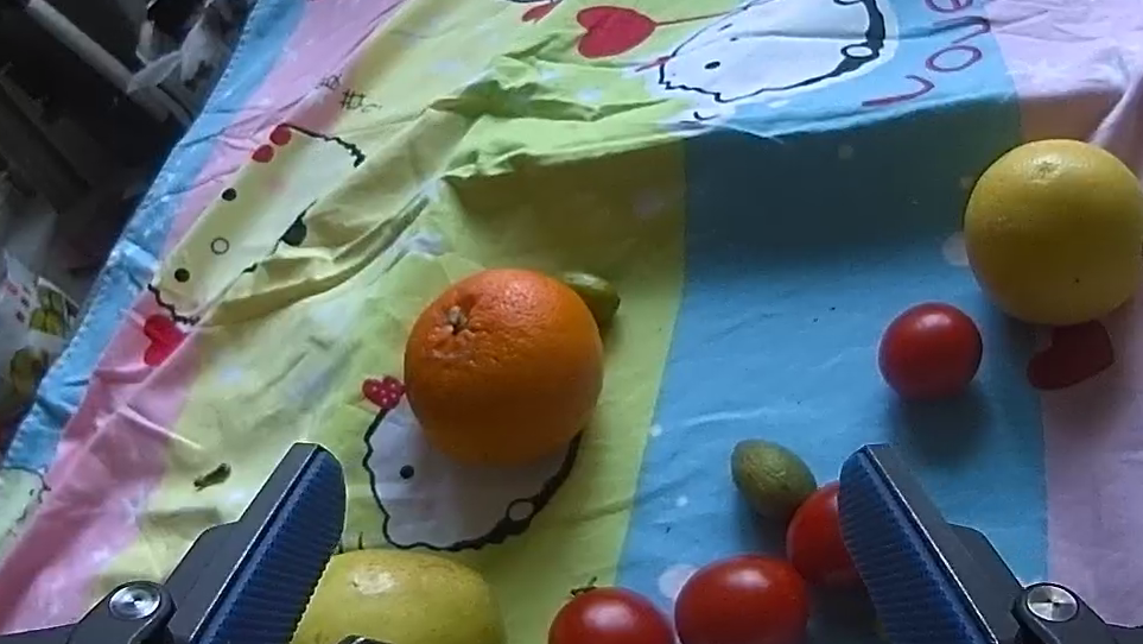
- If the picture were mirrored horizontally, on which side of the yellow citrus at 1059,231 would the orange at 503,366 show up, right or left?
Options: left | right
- right
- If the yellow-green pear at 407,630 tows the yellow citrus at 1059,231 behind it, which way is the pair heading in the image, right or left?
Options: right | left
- left
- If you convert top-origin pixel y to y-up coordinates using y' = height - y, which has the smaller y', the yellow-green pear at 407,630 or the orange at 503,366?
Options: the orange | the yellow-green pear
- the yellow-green pear
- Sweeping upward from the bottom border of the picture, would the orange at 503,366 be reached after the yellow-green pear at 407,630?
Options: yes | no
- yes
